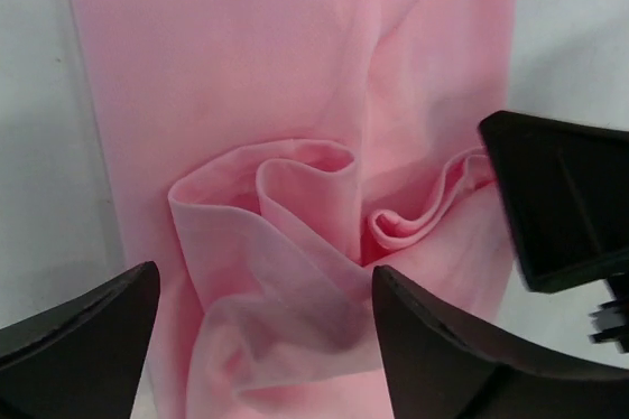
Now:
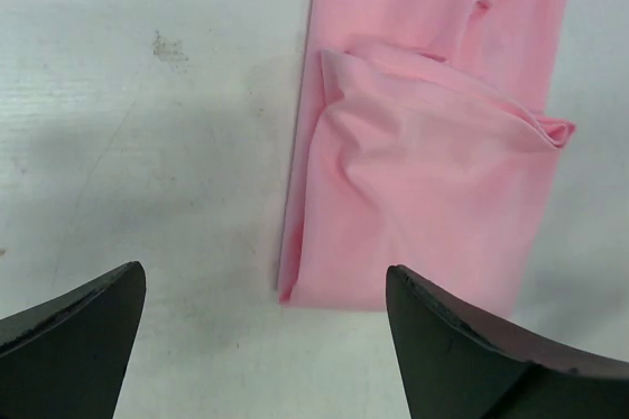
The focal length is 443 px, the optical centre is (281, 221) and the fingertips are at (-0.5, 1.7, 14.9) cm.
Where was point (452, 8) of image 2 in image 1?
[337, 65]
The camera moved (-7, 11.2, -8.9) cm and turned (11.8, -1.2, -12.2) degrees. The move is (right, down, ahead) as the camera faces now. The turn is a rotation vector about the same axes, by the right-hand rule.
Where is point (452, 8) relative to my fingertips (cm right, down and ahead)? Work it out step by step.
Same point in image 1: (337, 65)
Lens distortion: small
With the camera's turn undone = (337, 65) rotated by (-11.8, 1.2, 12.2) degrees = (365, 176)
Shift in y = 176 − 8 = 168 px
Pixels from centre = 176 − 221 = -45 px
Depth = (focal length × move down − pixels from centre × move ahead) ÷ shift = (443 × 11.2 − (-45) × (-8.9)) ÷ 168 = (4961.6 − 400.5) ÷ 168 = 4561.1 ÷ 168 = 27.1 cm
Right of the camera ≈ 10.6 cm
Down from the camera ≈ -13.2 cm
From the fingertips = (right, down, depth) − fingertips = (10.6, -13.2, 27.1) − (-0.5, 1.7, 14.9) = (11.1, -14.9, 12.2) cm
If I closed now, would that point be between the fingertips? no
